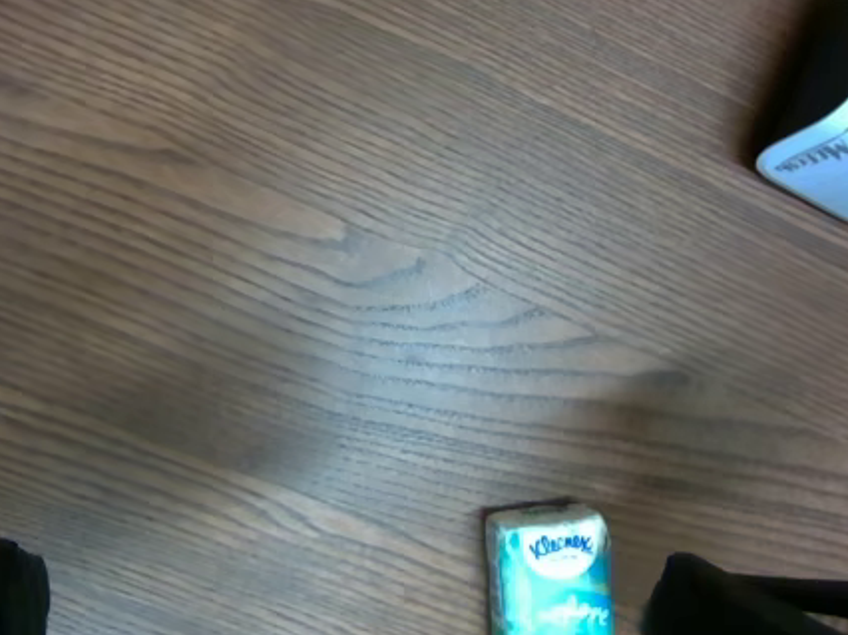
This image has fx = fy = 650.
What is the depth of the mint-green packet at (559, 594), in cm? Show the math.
Physical span ~ 5.2 cm
Edge pixels: (491, 599), (610, 592)
Apparent span = sqrt((610 - 491)**2 + (599 - 592)**2) = 119 px
Depth = focal length * physical span / apparent span = 650 * 5.2 / 119 = 28.4 cm
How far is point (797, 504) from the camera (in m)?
0.333
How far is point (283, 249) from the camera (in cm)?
28.9
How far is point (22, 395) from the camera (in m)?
0.277
